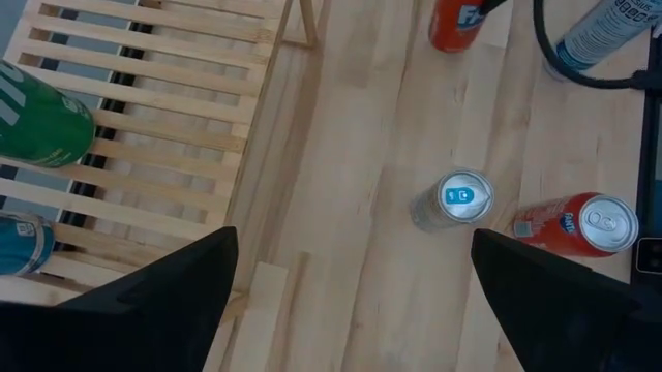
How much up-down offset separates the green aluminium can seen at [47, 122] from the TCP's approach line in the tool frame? In the tool frame, the up-or-down offset from the tool line to the green aluminium can seen at [47, 122] is 0.7 inches up.
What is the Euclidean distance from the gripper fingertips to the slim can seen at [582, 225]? Right now, the slim can seen at [582, 225] is 12.3 inches from the gripper tips.
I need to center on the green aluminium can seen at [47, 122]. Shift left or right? To grasp the green aluminium can seen at [47, 122], the jaws have to slide left.
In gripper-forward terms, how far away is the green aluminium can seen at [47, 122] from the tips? Looking down the gripper's axis, the fingertips are behind the green aluminium can seen at [47, 122] by 5.9 inches.
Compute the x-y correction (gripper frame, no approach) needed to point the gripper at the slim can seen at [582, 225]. Aligning the claw with the slim can seen at [582, 225] in the gripper frame takes 9.0 inches right and 3.4 inches down.
